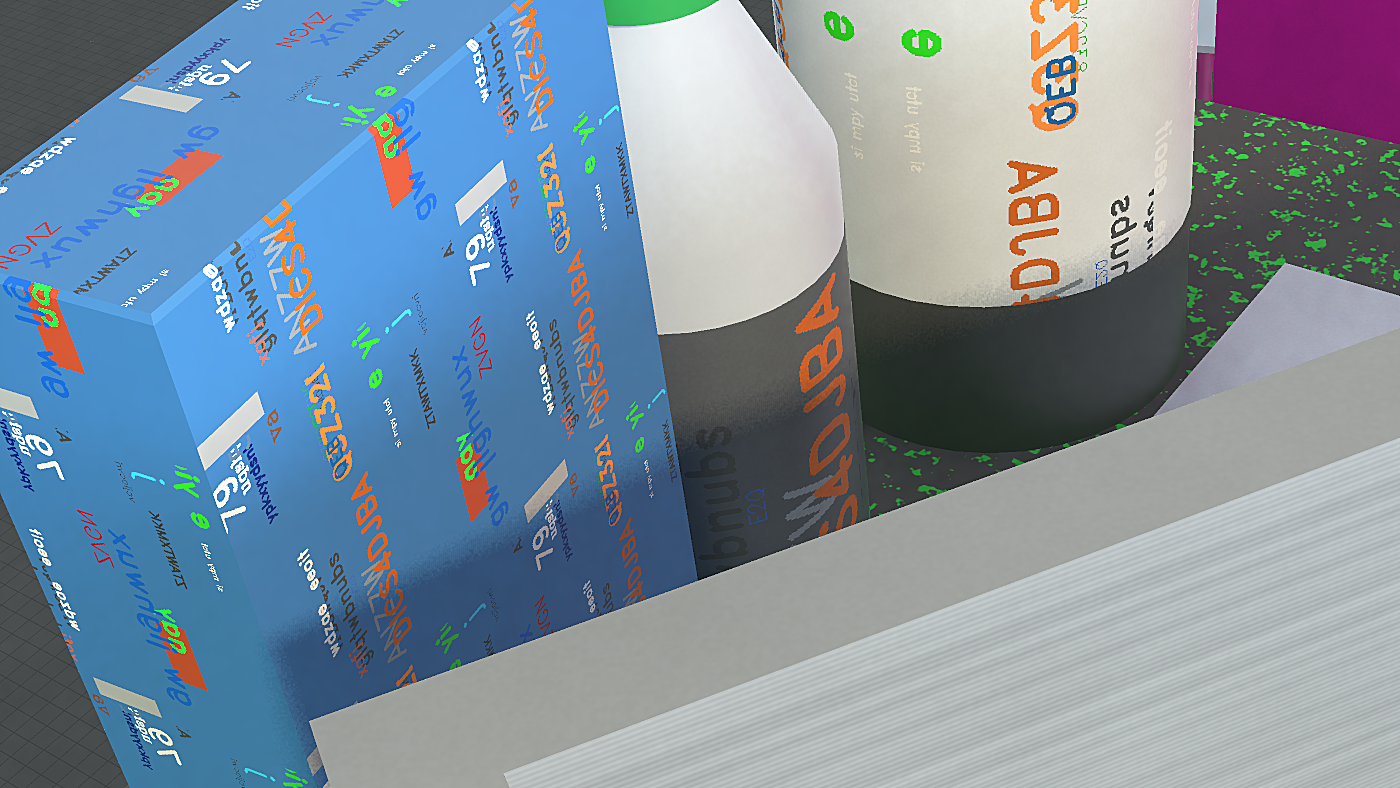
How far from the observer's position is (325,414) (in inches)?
9.40

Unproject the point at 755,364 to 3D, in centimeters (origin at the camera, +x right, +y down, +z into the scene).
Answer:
(0.9, -0.5, 34.5)

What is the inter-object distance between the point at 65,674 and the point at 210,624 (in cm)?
162.7

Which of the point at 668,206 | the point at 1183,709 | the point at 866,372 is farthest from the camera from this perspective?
the point at 866,372

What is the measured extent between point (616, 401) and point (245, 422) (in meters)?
0.083

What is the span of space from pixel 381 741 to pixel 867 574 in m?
0.044

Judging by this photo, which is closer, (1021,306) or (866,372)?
(1021,306)

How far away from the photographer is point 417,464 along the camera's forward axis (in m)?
0.258

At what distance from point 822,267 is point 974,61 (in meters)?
0.067

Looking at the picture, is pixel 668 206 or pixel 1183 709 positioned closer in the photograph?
pixel 1183 709

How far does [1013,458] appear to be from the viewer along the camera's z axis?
44.6 centimetres

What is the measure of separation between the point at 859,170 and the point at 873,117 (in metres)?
0.015

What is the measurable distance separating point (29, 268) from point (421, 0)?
65 millimetres

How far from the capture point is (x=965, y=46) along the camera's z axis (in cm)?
38.6

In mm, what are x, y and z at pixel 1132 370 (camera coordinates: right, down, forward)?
(94, -5, 445)

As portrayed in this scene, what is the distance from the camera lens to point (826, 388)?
0.360m

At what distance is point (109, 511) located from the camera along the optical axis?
0.780ft

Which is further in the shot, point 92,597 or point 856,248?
point 856,248

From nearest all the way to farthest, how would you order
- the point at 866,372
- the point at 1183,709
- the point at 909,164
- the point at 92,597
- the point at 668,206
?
the point at 1183,709, the point at 92,597, the point at 668,206, the point at 909,164, the point at 866,372

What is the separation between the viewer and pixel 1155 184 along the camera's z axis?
42.0 centimetres

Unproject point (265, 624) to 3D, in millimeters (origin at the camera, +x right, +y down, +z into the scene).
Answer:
(-51, 27, 238)

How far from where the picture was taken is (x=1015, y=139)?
398mm

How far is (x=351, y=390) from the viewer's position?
0.794ft
